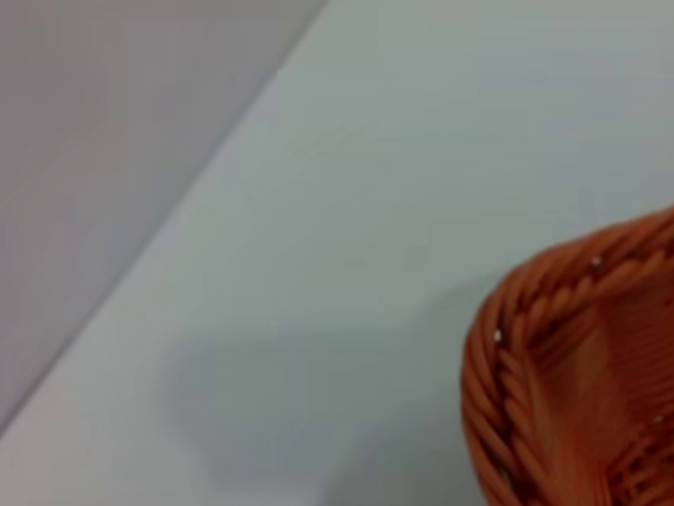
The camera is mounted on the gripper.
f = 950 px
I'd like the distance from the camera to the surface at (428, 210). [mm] 343 millimetres.
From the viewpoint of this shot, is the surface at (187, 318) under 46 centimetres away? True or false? true
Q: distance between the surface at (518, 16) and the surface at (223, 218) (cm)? I'd say 13.5 centimetres.
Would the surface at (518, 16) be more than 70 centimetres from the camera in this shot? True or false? false
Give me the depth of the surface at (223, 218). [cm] The camera is 36.2 centimetres from the surface at (223, 218).
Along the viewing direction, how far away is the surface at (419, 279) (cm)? That's 33.3 centimetres.
